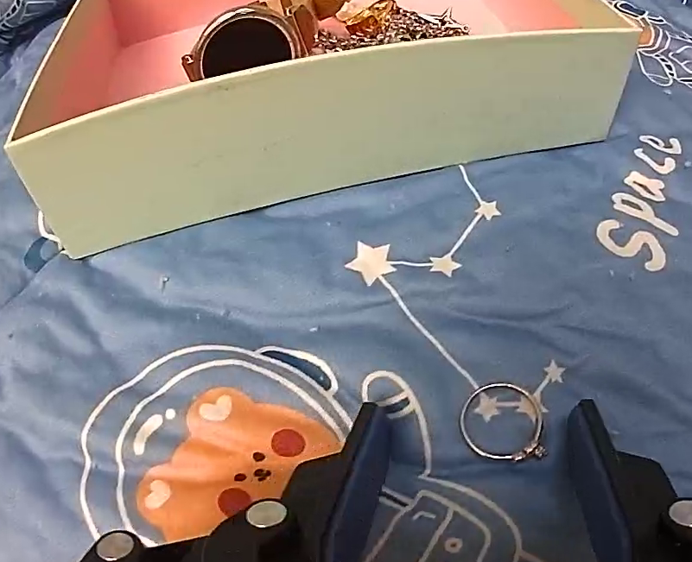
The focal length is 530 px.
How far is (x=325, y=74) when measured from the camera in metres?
0.13

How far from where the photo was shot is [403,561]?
0.331 feet

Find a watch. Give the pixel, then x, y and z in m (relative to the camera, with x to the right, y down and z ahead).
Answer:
[246,42], at (-0.041, -0.087, 0.182)

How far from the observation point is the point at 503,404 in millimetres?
120

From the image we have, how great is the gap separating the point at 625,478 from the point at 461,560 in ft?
0.13

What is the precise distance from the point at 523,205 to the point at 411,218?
3.6 cm

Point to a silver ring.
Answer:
(501, 422)

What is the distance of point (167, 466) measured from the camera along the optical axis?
0.12 meters

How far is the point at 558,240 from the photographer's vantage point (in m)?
0.15

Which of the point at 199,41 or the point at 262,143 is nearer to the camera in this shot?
the point at 262,143

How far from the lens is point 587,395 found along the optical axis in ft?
0.39

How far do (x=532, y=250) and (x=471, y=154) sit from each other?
4.2 cm

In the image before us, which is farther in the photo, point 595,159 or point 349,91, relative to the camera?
point 595,159

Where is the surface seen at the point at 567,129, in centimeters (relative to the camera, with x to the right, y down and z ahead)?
(7.6, -5.4, 16.8)

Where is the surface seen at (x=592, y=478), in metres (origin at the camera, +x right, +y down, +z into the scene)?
(0.045, 0.039, 0.088)

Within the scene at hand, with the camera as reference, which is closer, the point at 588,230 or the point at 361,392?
the point at 361,392

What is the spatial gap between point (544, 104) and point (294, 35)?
0.314 ft

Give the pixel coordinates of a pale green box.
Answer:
(346, 137)

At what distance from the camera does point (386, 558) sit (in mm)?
102

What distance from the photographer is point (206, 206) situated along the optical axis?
0.16 meters
